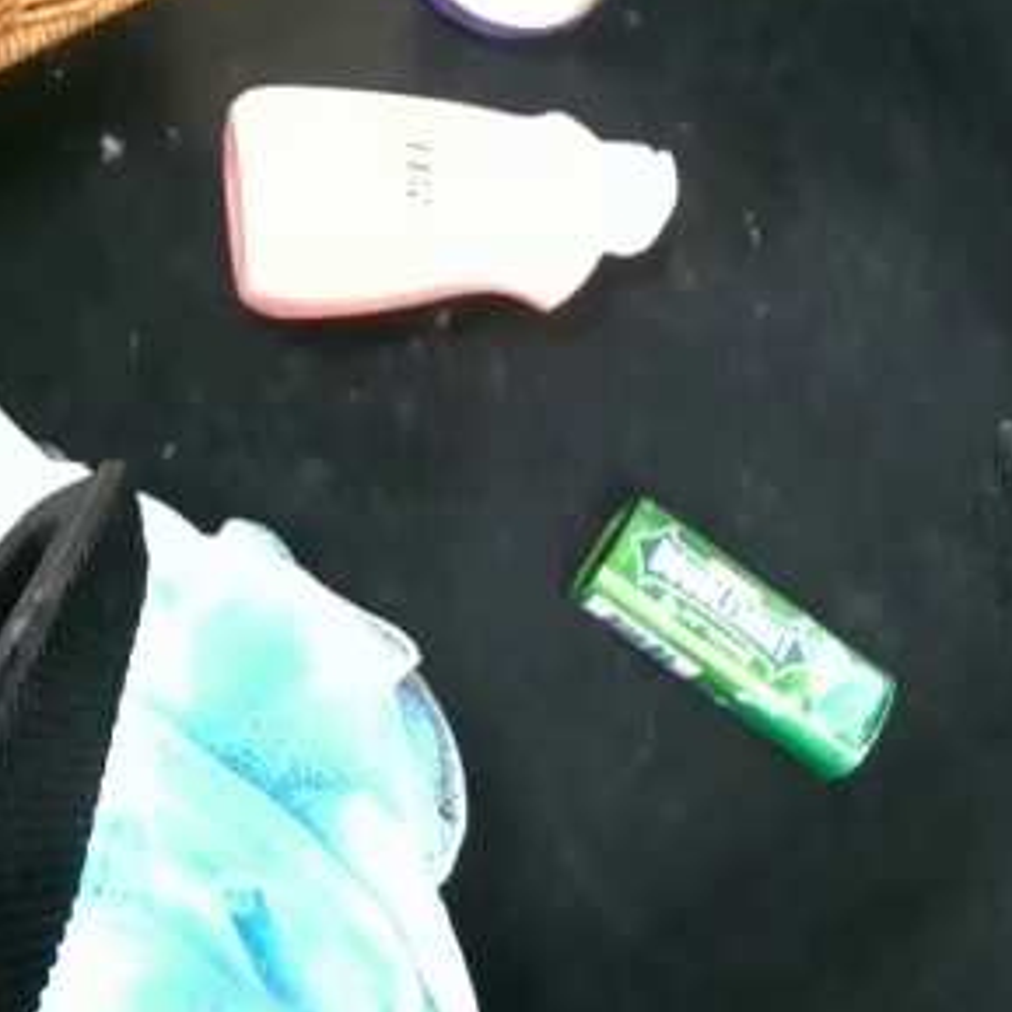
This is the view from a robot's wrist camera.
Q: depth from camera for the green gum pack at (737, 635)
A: 0.27 m
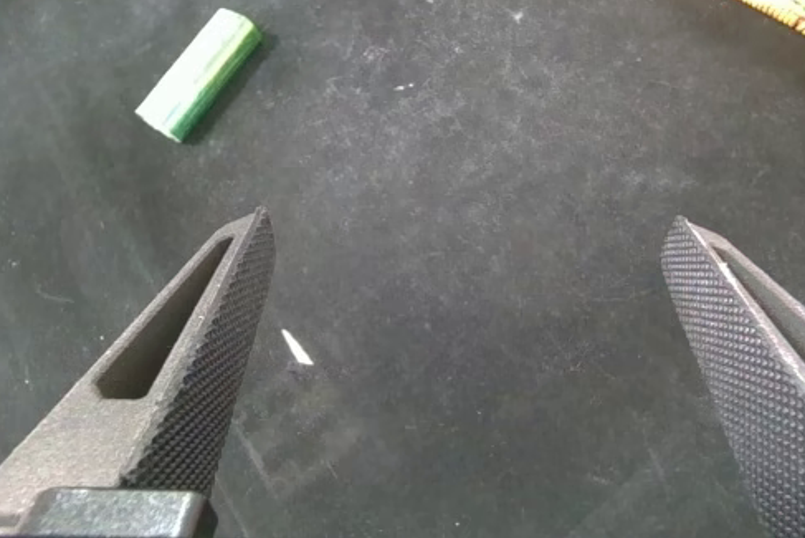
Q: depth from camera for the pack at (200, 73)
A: 0.30 m
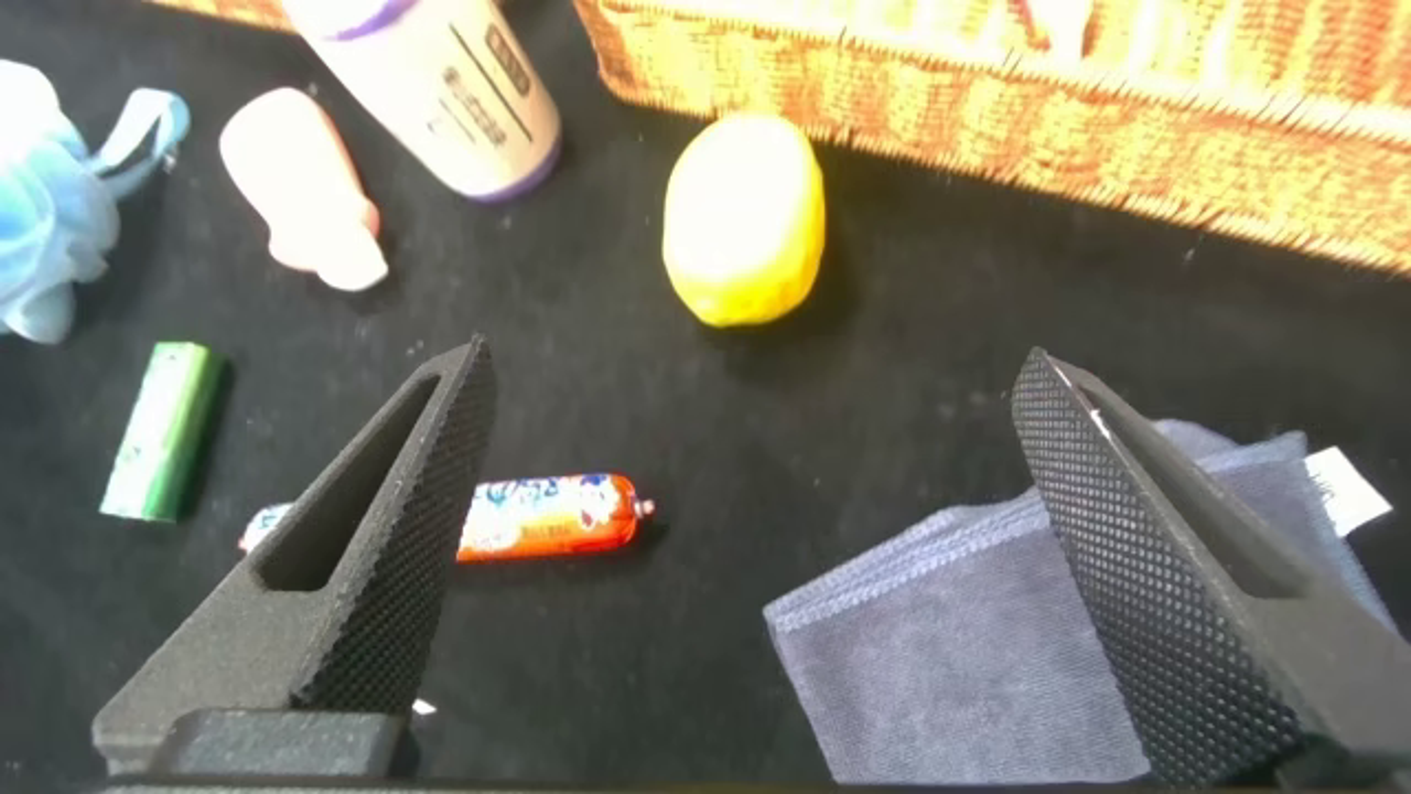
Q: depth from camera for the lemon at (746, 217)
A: 0.25 m
